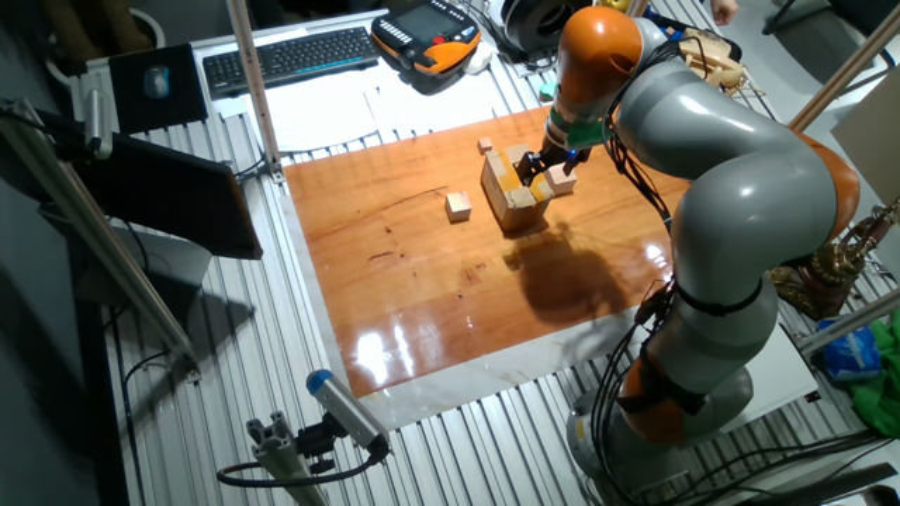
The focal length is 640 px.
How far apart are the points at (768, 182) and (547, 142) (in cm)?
55.0
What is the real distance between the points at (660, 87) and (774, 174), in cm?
21.0
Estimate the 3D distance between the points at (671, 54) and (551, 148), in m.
0.299
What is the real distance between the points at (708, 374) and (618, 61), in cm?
47.7
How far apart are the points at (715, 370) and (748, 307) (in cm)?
12.9
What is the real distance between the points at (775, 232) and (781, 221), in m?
0.013
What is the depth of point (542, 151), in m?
1.247
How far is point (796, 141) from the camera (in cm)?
76.2
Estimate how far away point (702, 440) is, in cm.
96.9
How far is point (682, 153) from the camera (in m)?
0.834
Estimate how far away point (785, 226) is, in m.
0.698
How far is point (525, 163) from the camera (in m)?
1.256
